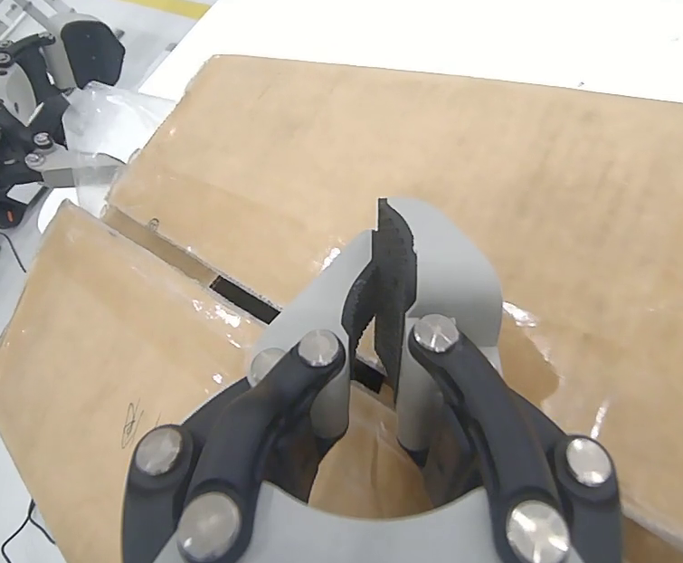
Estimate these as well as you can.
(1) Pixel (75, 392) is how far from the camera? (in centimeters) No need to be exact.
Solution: 21
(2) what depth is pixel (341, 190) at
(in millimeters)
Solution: 174
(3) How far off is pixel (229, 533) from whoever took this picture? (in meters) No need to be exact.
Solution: 0.06
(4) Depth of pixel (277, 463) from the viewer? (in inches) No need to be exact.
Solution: 3
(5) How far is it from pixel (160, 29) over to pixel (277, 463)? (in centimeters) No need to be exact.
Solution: 262
